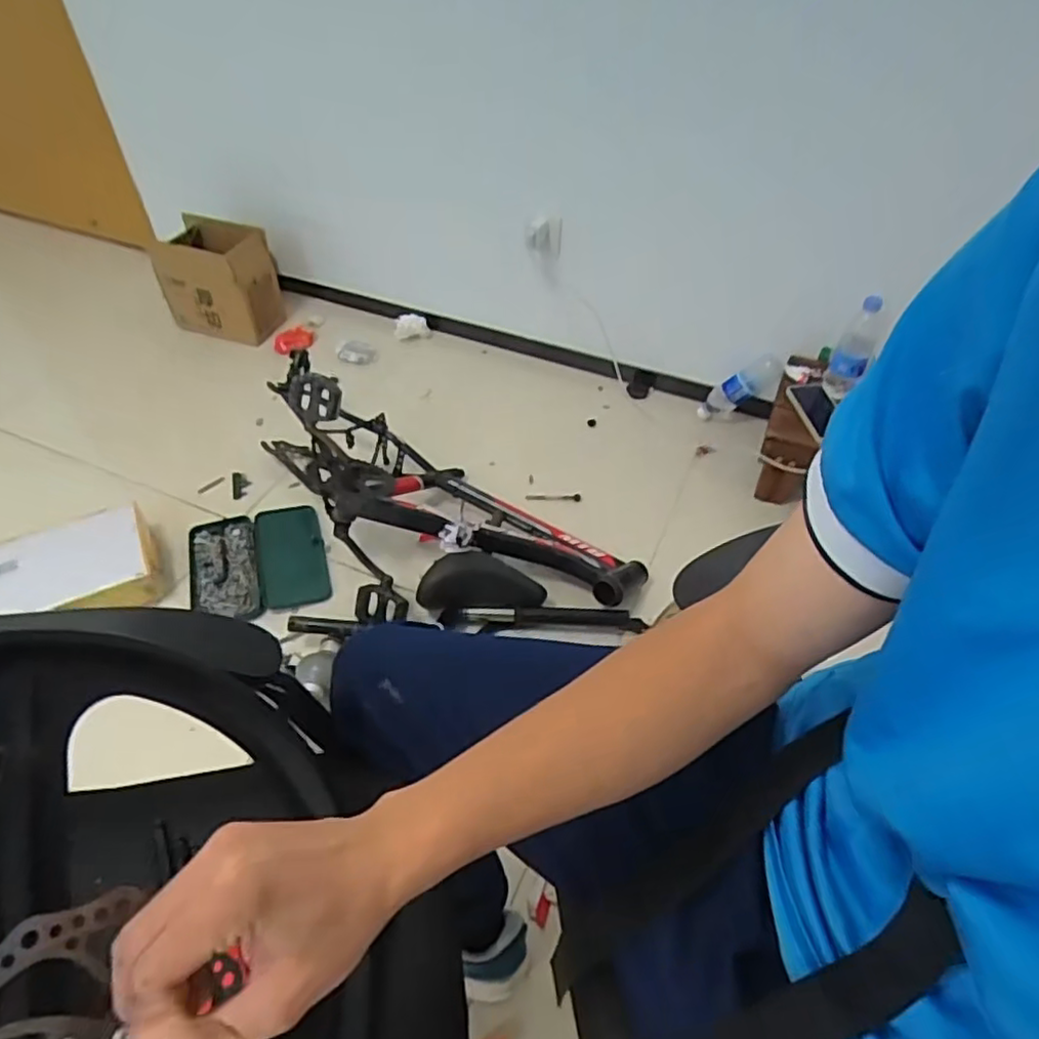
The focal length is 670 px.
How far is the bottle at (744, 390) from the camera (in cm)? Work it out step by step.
Edges: (698, 414), (779, 363)
Real size ≈ 22.4 cm
Size in pixels = √((779 − 698)² + (414 − 363)²) = 96 px
Distance from the camera = focal length × real size ÷ size in pixels = 670 × 22.4 ÷ 96 = 156.3 cm
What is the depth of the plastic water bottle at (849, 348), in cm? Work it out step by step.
Edges: (883, 301), (826, 391)
Real size ≈ 20.8 cm
Size in pixels = √((883 − 826)² + (391 − 301)²) = 107 px
Distance from the camera = focal length × real size ÷ size in pixels = 670 × 20.8 ÷ 107 = 130.2 cm
